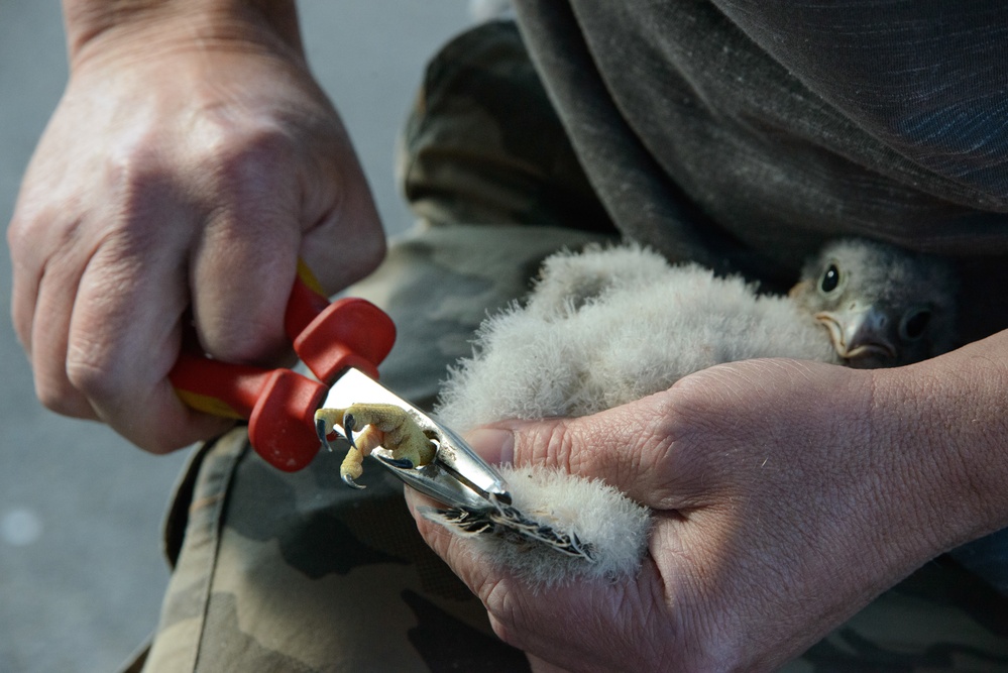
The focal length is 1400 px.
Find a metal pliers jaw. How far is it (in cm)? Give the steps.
Position in the image: (448, 460)
Edge pixels: (335, 383), (498, 507)
Span in pixels = √((498 - 335)² + (507 - 383)²) = 205 px
Actual span ≈ 5.7 cm
Depth = focal length · actual span / span in pixels = 1400 · 5.7 / 205 = 38.9 cm
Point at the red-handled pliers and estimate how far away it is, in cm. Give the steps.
Position in the image: (338, 384)
Edge pixels: (184, 351), (505, 484)
Span in pixels = √((505 - 184)² + (484 - 351)²) = 347 px
Actual span ≈ 10.9 cm
Depth = focal length · actual span / span in pixels = 1400 · 10.9 / 347 = 44.0 cm
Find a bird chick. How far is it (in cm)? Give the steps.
Position in the image: (669, 341)
Edge pixels: (451, 426), (943, 264)
Span in pixels = √((943 - 451)² + (426 - 264)²) = 518 px
Actual span ≈ 16.4 cm
Depth = focal length · actual span / span in pixels = 1400 · 16.4 / 518 = 44.3 cm
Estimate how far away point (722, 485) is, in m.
0.402
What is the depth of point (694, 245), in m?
0.524
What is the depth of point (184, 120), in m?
0.490
